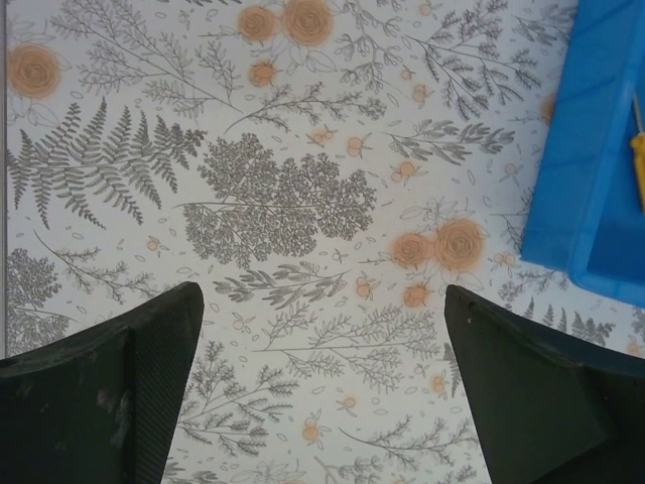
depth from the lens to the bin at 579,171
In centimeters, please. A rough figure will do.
28
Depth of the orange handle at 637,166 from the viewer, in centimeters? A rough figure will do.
33
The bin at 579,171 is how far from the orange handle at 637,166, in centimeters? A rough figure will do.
10
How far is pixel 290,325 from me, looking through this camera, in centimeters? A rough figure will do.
33
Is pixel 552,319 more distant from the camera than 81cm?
no
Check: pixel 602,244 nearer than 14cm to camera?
no
